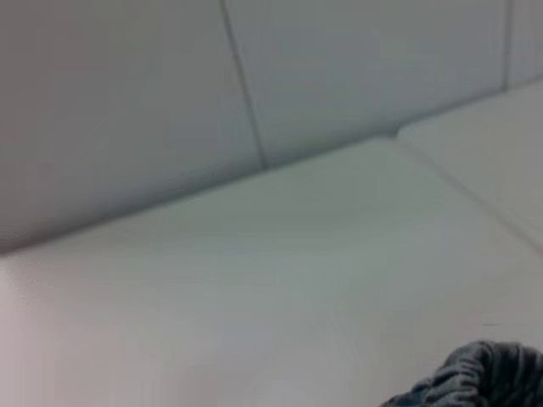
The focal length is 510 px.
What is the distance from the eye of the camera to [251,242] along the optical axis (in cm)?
58.6

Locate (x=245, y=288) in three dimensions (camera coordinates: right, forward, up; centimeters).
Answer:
(-3.2, 53.1, -8.7)

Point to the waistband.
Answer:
(474, 374)

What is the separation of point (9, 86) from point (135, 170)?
176 millimetres

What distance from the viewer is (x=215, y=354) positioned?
47.1cm

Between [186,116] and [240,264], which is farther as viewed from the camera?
[186,116]

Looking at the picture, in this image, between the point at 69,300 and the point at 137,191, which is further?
the point at 137,191

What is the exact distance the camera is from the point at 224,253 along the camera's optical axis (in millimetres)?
581

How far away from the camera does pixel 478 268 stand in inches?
19.58

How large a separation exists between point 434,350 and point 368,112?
0.386m

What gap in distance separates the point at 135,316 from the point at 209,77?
296 mm

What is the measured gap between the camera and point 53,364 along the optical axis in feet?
1.622

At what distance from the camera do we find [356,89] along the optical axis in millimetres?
697

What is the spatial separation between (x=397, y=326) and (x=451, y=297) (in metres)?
0.061

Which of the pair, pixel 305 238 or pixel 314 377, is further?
pixel 305 238

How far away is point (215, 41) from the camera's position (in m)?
0.606

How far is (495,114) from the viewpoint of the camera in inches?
27.98

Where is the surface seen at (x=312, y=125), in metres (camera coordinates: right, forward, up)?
(0.050, 0.714, 0.111)
